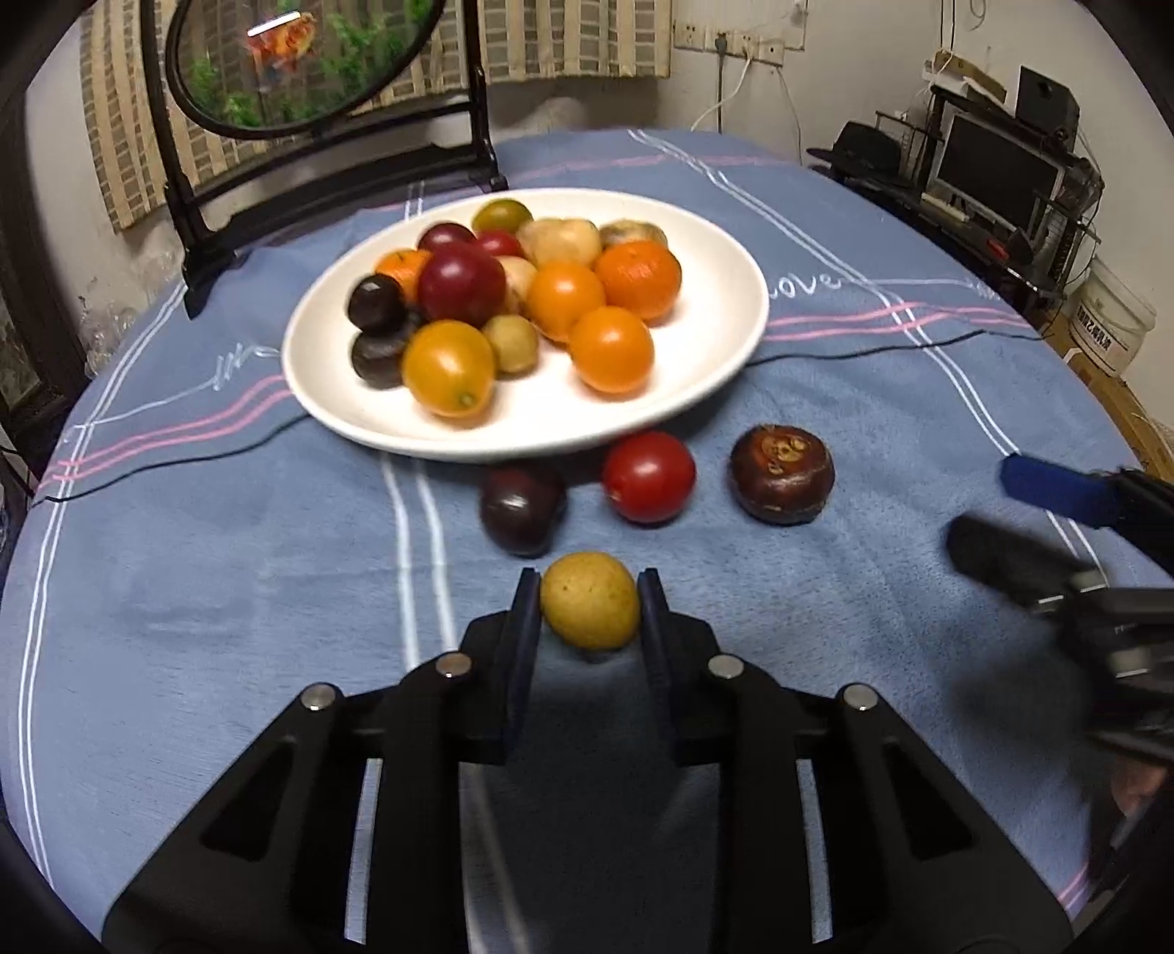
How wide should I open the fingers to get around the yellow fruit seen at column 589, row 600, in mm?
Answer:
25 mm
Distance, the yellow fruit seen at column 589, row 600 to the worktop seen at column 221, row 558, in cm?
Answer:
17 cm
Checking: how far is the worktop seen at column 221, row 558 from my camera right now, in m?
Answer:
0.15 m
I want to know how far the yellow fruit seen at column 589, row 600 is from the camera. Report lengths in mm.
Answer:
106 mm
